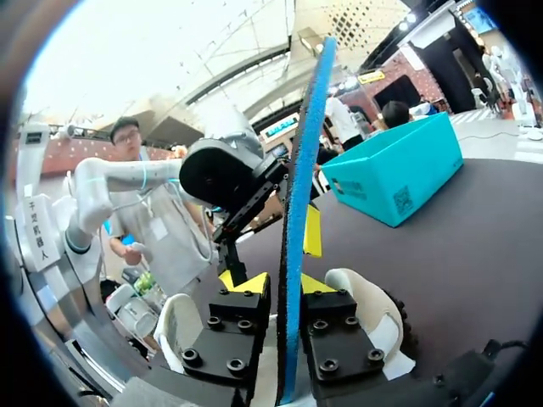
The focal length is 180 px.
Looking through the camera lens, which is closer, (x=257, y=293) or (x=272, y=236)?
(x=257, y=293)

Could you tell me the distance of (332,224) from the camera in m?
0.483

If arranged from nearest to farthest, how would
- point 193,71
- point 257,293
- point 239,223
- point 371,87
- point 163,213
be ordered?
1. point 257,293
2. point 239,223
3. point 163,213
4. point 193,71
5. point 371,87

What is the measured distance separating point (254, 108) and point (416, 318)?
7337mm

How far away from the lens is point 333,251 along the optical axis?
35.6 cm

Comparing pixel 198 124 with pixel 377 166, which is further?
pixel 198 124

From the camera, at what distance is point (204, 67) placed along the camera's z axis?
362.8cm

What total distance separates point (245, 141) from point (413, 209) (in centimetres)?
32.7

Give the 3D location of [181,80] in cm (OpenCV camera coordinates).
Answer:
(-292.4, -367.1, 347.8)

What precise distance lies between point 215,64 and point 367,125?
4.806 meters

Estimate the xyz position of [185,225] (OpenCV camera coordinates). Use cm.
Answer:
(-51.2, 9.1, 83.1)

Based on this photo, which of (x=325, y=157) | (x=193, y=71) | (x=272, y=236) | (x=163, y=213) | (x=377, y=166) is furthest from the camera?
(x=193, y=71)

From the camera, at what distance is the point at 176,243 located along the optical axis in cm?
77.2

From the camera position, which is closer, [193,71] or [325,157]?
[325,157]

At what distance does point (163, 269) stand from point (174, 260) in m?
0.079

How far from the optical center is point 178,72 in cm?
316.9

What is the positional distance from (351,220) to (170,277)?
0.866 m

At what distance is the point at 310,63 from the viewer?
4870mm

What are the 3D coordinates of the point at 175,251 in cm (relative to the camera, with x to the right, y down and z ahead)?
(-54.5, 21.5, 76.3)

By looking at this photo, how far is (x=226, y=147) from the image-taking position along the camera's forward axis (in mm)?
180

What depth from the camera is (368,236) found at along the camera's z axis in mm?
324

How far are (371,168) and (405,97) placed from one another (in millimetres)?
6508

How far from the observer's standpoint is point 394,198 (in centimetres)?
27.5
